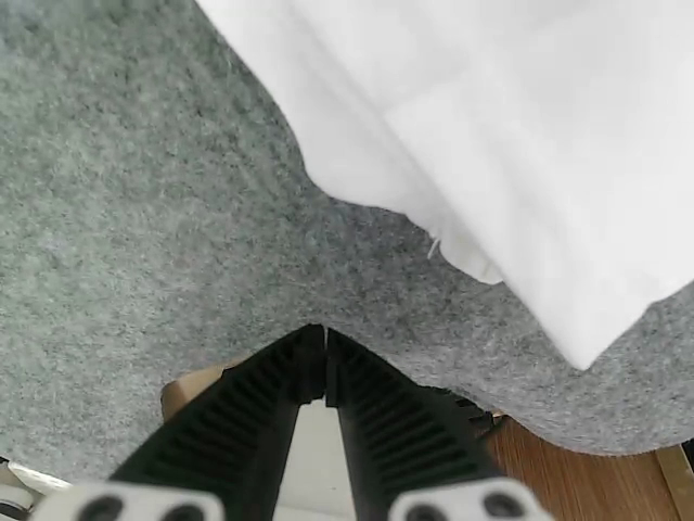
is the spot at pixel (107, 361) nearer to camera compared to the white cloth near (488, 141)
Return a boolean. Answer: False
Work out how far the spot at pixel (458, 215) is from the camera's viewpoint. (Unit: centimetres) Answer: 9 cm
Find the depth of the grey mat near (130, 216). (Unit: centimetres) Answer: 18 cm
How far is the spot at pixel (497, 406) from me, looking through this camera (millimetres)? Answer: 215 mm
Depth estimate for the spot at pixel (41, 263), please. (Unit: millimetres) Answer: 206 mm
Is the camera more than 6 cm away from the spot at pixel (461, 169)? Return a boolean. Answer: True
